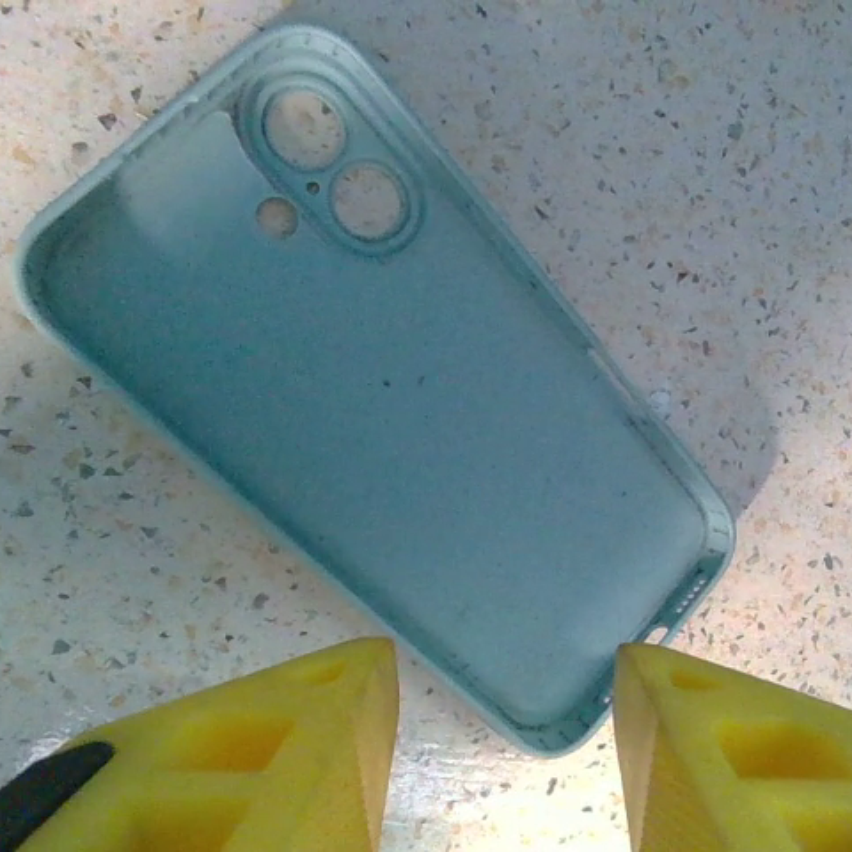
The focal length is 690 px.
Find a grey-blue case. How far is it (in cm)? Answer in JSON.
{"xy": [394, 389], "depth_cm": 14.4}
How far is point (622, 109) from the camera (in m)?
0.16
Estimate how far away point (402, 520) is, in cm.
14.6
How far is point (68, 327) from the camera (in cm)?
12.0
